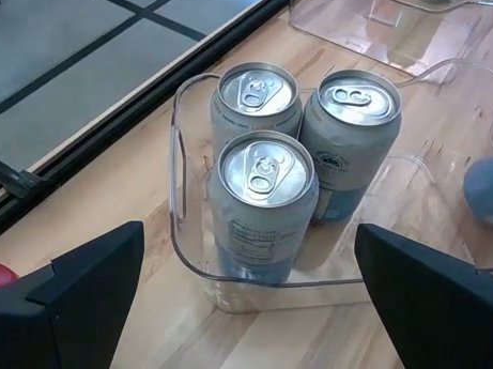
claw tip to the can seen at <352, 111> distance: 14.9 centimeters
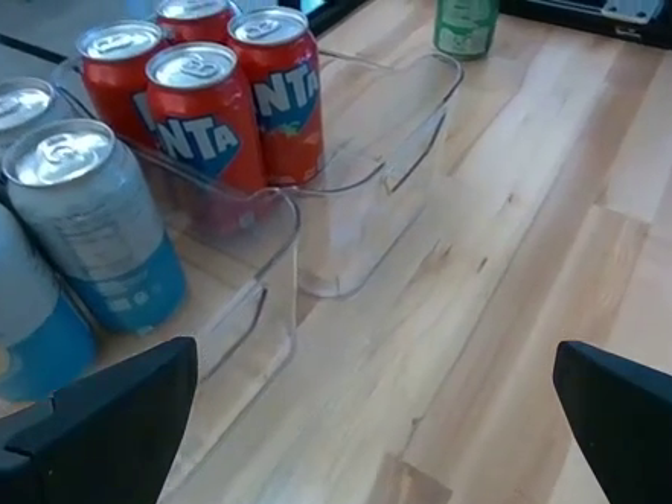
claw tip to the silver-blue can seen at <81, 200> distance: 20.1 centimeters
